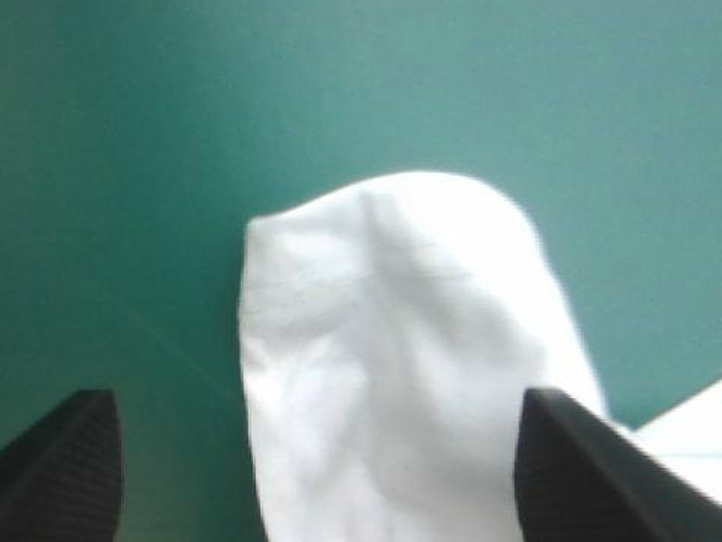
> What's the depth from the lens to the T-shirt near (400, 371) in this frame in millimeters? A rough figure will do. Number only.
195
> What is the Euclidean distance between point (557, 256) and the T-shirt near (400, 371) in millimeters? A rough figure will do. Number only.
50
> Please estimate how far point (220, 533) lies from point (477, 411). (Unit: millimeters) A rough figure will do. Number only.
74
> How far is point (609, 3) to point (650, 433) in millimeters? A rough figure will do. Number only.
109
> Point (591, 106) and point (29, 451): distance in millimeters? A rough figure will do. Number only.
157
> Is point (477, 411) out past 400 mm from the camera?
no
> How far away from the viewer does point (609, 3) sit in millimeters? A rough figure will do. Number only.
194
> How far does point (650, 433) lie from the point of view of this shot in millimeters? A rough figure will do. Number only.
195
